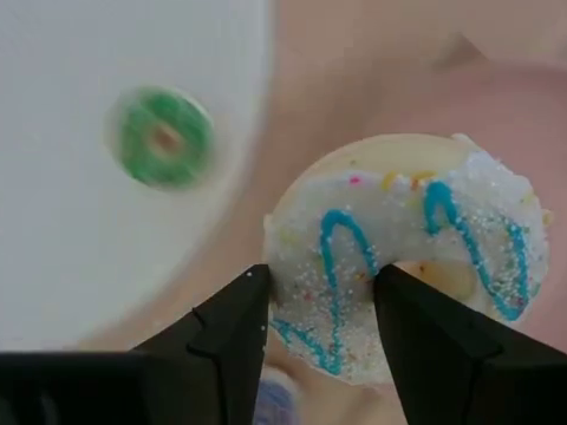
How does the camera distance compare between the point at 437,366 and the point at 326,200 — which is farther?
the point at 326,200

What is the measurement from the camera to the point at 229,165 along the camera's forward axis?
0.660 feet

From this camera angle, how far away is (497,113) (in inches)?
7.62

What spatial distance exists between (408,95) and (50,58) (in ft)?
0.557

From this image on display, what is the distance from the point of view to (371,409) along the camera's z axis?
0.255m

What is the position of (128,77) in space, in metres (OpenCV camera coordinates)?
(-0.075, -0.065, 0.185)

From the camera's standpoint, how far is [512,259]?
94 millimetres

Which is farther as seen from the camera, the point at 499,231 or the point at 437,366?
the point at 499,231

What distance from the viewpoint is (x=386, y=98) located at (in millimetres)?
197

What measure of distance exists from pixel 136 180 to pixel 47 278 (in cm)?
7.7

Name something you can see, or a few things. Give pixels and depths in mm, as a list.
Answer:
- white sprinkled donut (410, 266): 98 mm

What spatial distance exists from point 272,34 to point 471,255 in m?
0.143

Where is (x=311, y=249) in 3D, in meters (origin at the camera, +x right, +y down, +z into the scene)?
(0.007, 0.009, 0.097)

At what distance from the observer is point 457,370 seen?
62mm

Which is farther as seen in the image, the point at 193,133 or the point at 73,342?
the point at 73,342

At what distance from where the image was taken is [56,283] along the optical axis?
21.3 centimetres

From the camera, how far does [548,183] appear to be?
0.211 metres

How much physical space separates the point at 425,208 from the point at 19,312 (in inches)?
9.08
